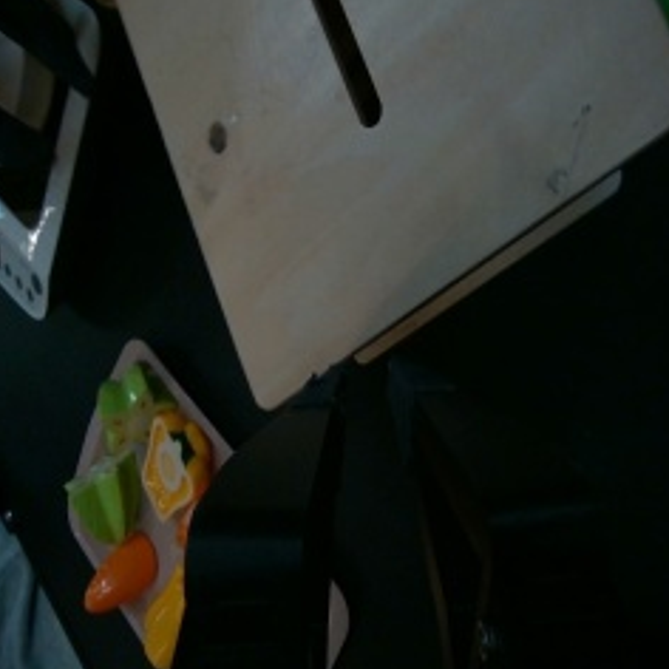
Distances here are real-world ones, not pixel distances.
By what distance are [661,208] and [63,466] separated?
425 millimetres

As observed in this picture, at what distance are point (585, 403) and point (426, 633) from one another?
12.9 cm

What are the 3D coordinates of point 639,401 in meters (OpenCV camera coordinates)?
(0.137, 0.022, 0.194)

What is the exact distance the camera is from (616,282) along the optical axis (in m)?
0.195

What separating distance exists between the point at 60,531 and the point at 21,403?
0.089 meters

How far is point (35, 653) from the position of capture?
58.8cm

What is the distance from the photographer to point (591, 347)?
0.659 ft

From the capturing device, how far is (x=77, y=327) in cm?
35.0

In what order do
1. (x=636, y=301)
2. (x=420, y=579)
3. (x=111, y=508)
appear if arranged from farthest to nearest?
(x=111, y=508) > (x=420, y=579) > (x=636, y=301)

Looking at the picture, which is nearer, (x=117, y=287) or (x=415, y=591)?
(x=415, y=591)

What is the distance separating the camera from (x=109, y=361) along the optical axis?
338 mm

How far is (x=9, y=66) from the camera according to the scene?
27.3cm

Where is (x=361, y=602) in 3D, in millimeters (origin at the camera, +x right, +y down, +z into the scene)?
(16, 119, 265)

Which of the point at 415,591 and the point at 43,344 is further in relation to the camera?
the point at 43,344

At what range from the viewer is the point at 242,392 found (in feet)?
0.936

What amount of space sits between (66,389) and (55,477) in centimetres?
6.0

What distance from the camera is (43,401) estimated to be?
0.374 m

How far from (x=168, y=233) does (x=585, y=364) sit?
0.846ft

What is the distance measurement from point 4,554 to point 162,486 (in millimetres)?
477

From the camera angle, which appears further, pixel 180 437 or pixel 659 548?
pixel 180 437

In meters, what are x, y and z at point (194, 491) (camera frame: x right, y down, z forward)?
(-0.087, 0.074, 0.281)

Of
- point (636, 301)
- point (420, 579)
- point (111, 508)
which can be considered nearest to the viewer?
point (636, 301)

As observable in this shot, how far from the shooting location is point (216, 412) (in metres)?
0.296
